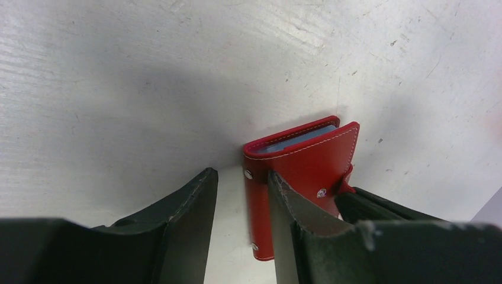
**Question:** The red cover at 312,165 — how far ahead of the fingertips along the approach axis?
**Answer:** Around 1.3 cm forward.

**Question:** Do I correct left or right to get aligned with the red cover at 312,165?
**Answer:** Right!

